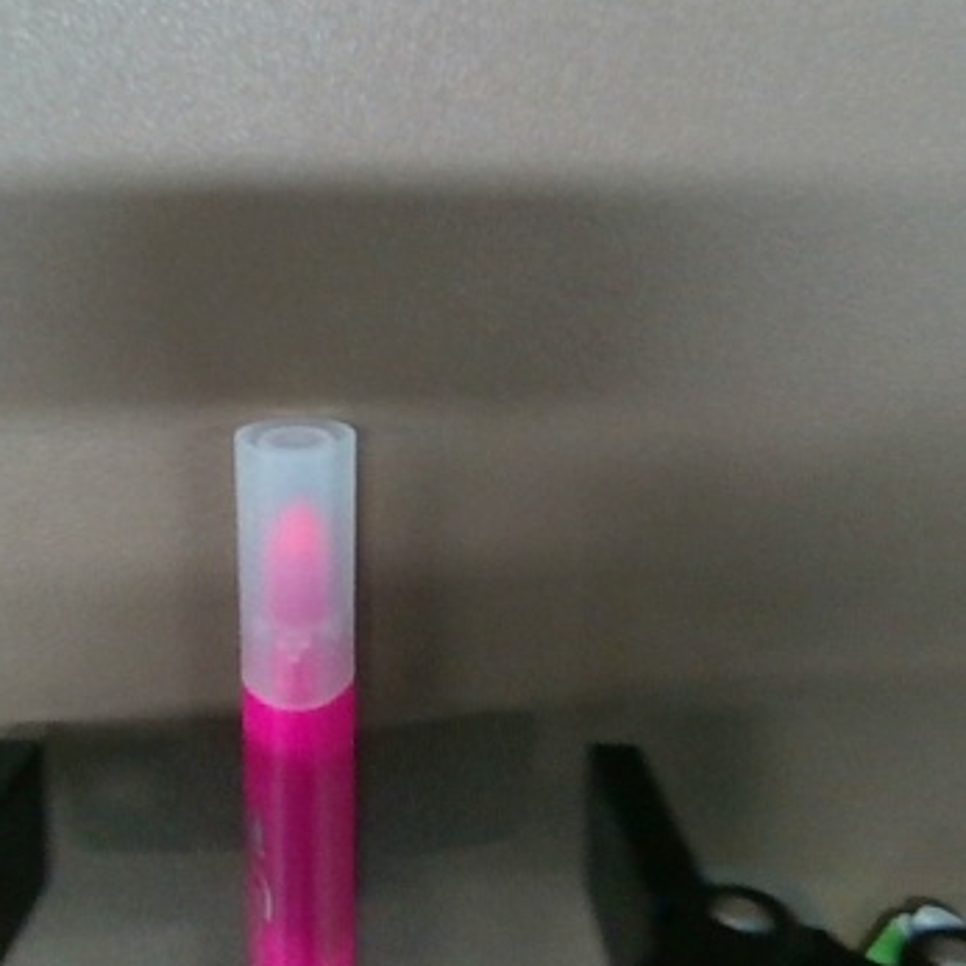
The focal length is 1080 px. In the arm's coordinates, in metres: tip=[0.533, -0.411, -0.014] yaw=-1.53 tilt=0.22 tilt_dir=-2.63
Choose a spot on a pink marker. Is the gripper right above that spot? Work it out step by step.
Pink marker: at (296, 811)
Spot straight below the gripper: (316, 782)
Offset right in the image: about -0.004 m
Offset up in the image: about 0.006 m (measured parallel to the ground, though from here the point appears below the landing spot)
Image right, in the arm's axes = (cos(yaw), sin(yaw)) = (cos(-1.53), sin(-1.53)) = (0.041, -0.999)
Image up, in the arm's axes = (-sin(yaw), cos(yaw)) = (0.999, 0.041)
Move = offset right * image right + offset up * image up = -0.004 * (0.041, -0.999) + 0.006 * (0.999, 0.041) = (0.006, 0.004) m
Target = tip + move = (0.533, -0.411) + (0.006, 0.004) = (0.539, -0.407) m
Distance to move = sqrt(0.006^2 + 0.004^2) = 0.007 m
Lined up (within 0.02 m)? 0.007 < 0.02, so yes
